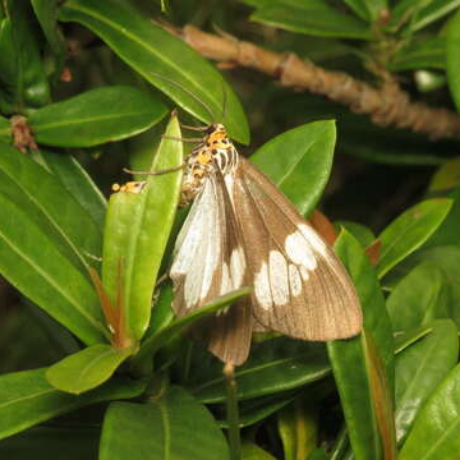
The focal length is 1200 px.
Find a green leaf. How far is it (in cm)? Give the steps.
Position in the image: (147, 231)
Edges: (134, 336), (173, 116)
Apparent size = √((173 - 134)² + (336 - 116)²) = 223 px
True size ≈ 2.5 cm
Depth = focal length × true size / apparent size = 1200 × 2.5 / 223 = 13.5 cm
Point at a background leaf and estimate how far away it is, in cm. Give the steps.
Position in the image: (96, 116)
Edges: (32, 128), (164, 106)
Apparent size = √((164 - 32)² + (128 - 106)²) = 134 px
True size ≈ 1.7 cm
Depth = focal length × true size / apparent size = 1200 × 1.7 / 134 = 15.2 cm
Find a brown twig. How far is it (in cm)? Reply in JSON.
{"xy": [330, 83], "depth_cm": 18.4}
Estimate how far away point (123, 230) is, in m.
0.13
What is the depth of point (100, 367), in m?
0.12
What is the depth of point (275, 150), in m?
0.15
